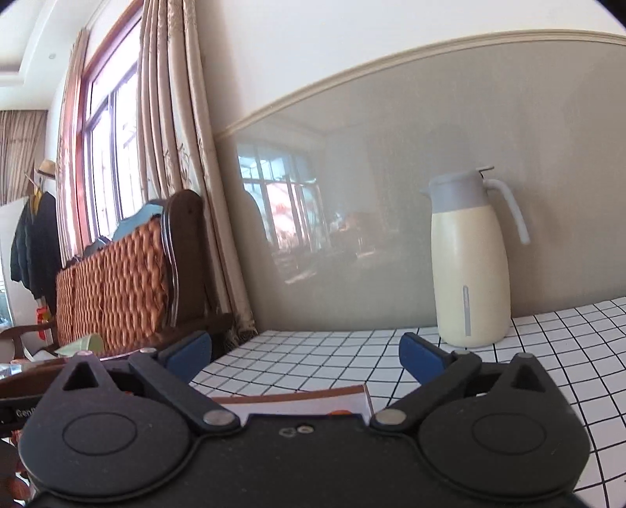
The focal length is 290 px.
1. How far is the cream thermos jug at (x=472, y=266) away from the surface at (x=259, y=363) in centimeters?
It's about 41.4 cm.
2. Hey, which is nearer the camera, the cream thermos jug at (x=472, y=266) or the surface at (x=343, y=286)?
It's the cream thermos jug at (x=472, y=266).
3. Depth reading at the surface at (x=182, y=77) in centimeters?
It's 71.9 cm away.
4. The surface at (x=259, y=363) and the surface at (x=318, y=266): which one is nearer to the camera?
Should be the surface at (x=259, y=363).
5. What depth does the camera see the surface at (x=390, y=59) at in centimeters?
About 49.9 cm from the camera.
